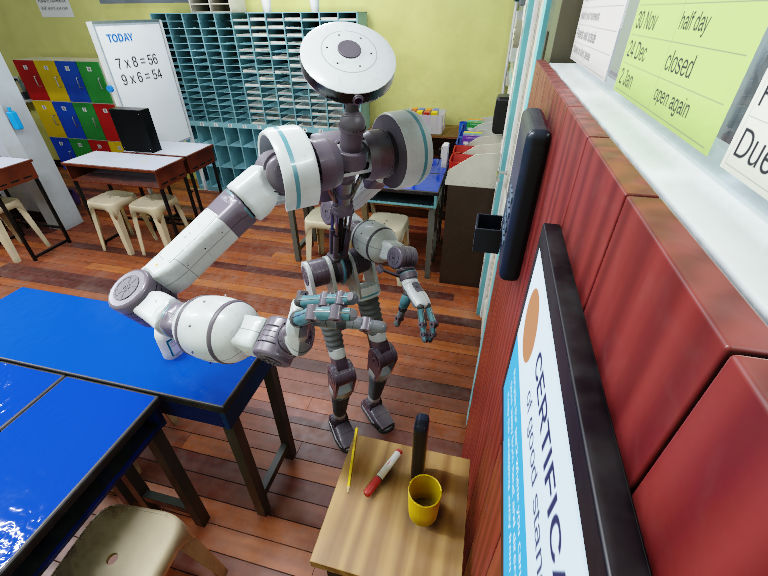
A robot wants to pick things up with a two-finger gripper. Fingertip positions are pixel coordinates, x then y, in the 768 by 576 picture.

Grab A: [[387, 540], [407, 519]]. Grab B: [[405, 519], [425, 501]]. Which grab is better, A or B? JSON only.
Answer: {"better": "B", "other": "misses"}

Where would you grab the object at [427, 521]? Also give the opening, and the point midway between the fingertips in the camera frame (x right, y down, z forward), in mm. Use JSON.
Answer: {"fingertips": [[401, 507], [445, 514]], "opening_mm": 90, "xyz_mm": [82, 460, 807]}

